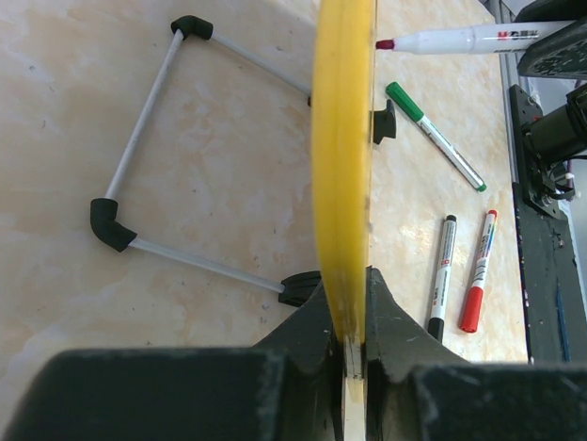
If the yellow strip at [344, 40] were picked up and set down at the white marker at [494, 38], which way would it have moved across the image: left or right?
right
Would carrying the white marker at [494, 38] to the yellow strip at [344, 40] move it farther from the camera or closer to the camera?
closer
